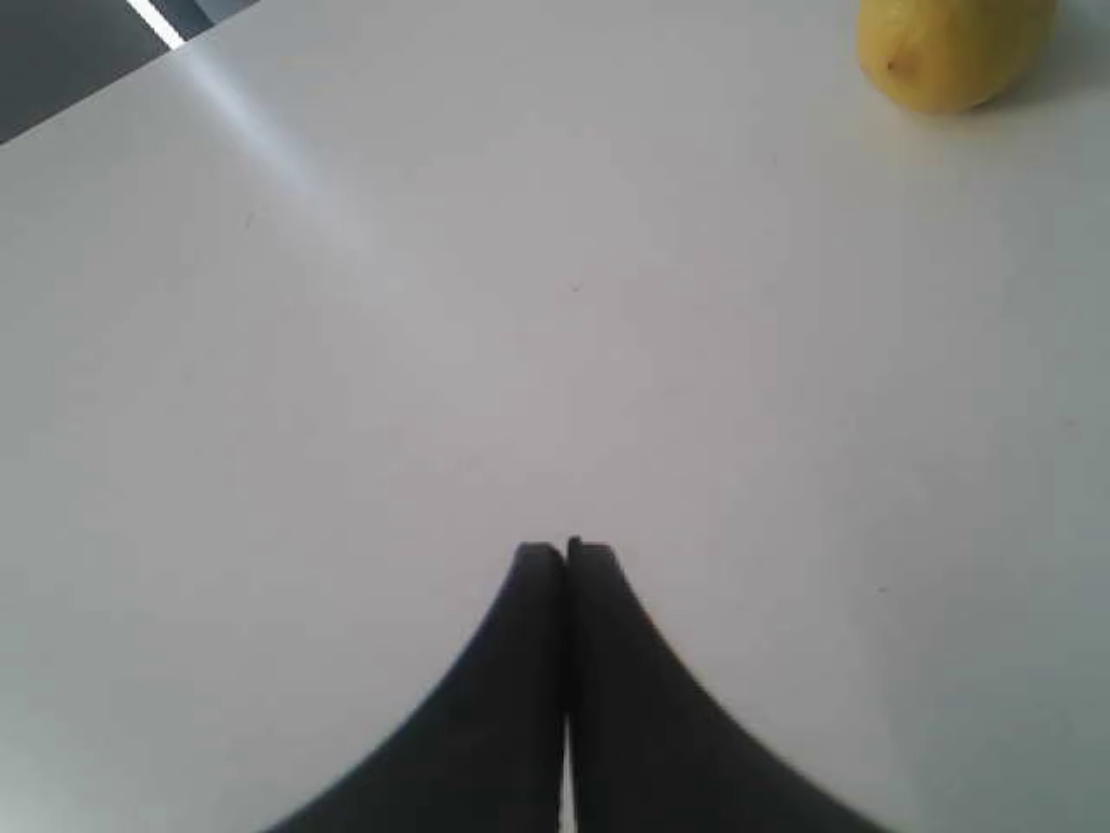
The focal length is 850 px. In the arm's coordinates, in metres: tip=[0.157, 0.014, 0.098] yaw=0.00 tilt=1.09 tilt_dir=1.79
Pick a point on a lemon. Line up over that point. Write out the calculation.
Lemon: at (954, 49)
Spot straight below the gripper: (739, 789)
Error right in the image ~ 0.100 m
Error up in the image ~ 0.189 m
Image right, in the arm's axes = (cos(yaw), sin(yaw)) = (cos(0.00), sin(0.00)) = (1.000, 0.000)
Image up, in the arm's axes = (-sin(yaw), cos(yaw)) = (0.000, 1.000)
Move = error right * image right + error up * image up = 0.100 * (1.000, 0.000) + 0.189 * (0.000, 1.000) = (0.100, 0.189) m
Goal = tip + move = (0.157, 0.014) + (0.100, 0.189) = (0.257, 0.203) m
Length of the move = sqrt(0.100**2 + 0.189**2) = 0.214 m
Already lined up (within 0.02 m)? 0.214 >= 0.02, so no
